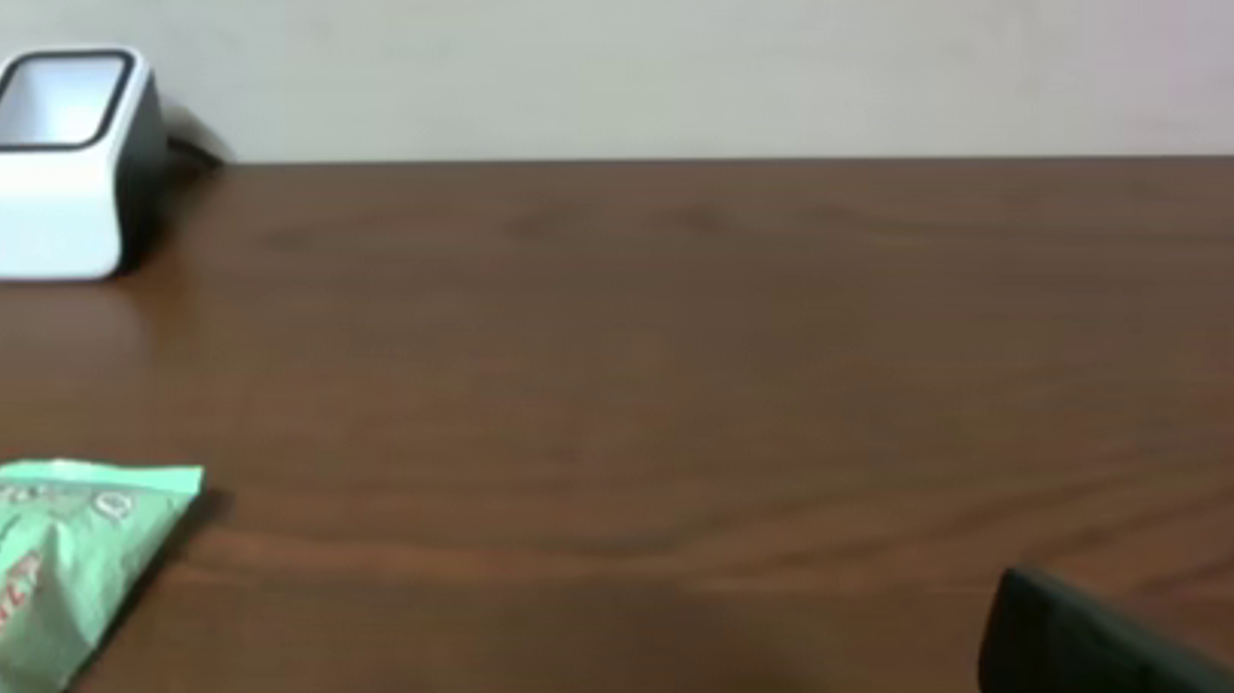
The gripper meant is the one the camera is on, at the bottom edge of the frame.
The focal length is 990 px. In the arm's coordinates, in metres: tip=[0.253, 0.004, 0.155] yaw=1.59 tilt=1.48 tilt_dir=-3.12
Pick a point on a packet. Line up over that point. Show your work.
Packet: at (41, 563)
Going straight down, the gripper lands: below the image
Error right in the image ≈ -0.133 m
Error up in the image ≈ 0.146 m
Image right, in the arm's axes = (cos(yaw), sin(yaw)) = (cos(1.59), sin(1.59)) = (-0.019, 1.000)
Image up, in the arm's axes = (-sin(yaw), cos(yaw)) = (-1.000, -0.019)
Move = error right · image right + error up · image up = -0.133 · (-0.019, 1.000) + 0.146 · (-1.000, -0.019) = (-0.143, -0.136) m
Goal = tip + move = (0.253, 0.004) + (-0.143, -0.136) = (0.110, -0.132) m
Distance to move = √((-0.143)² + (-0.136)²) = 0.197 m
Lined up to begin with (within 0.02 m)? 0.197 ≥ 0.02, so no
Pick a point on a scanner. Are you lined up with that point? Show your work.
Scanner: at (59, 168)
Going straight down, the gripper lands: below the image
Error right in the image ≈ -0.200 m
Error up in the image ≈ 0.367 m
Image right, in the arm's axes = (cos(yaw), sin(yaw)) = (cos(1.59), sin(1.59)) = (-0.019, 1.000)
Image up, in the arm's axes = (-sin(yaw), cos(yaw)) = (-1.000, -0.019)
Move = error right · image right + error up · image up = -0.200 · (-0.019, 1.000) + 0.367 · (-1.000, -0.019) = (-0.363, -0.207) m
Goal = tip + move = (0.253, 0.004) + (-0.363, -0.207) = (-0.110, -0.203) m
Distance to move = √((-0.363)² + (-0.207)²) = 0.418 m
Lined up (within 0.02 m)? 0.418 ≥ 0.02, so no
